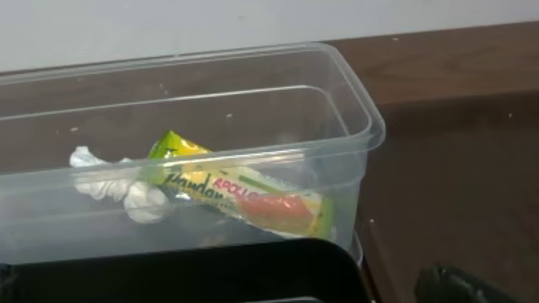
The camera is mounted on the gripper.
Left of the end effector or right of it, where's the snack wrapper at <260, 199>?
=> right
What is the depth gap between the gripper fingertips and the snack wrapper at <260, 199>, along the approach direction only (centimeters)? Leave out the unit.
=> 13.9
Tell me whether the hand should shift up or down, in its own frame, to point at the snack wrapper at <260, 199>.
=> down
